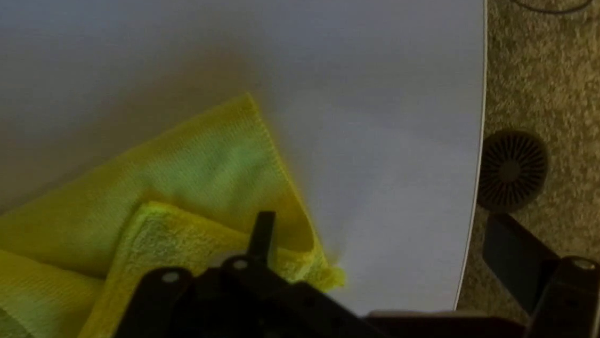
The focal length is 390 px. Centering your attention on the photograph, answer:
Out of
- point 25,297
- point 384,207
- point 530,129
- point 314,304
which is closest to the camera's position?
point 314,304

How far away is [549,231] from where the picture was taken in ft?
3.53

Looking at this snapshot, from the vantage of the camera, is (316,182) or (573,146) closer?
(316,182)

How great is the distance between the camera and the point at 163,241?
0.19m

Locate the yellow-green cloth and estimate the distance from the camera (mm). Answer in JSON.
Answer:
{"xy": [204, 153], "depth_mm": 191}

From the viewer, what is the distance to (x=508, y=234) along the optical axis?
139 mm

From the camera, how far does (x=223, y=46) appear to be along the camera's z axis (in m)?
0.19

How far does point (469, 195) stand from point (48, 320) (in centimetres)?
21.9

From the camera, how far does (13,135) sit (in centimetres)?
19.1

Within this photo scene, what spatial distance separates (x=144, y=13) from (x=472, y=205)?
19.8 centimetres

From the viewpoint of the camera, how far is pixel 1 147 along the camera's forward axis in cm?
19.2

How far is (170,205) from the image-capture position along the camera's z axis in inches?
7.55

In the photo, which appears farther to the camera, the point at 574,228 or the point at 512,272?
the point at 574,228

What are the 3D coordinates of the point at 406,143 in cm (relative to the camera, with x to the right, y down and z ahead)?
(5.7, -1.4, 20.8)

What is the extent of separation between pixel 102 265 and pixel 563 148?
1144 millimetres

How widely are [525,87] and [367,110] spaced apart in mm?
942

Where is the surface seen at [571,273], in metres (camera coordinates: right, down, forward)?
(0.076, 0.029, 0.108)

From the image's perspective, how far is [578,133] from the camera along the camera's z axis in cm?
100.6
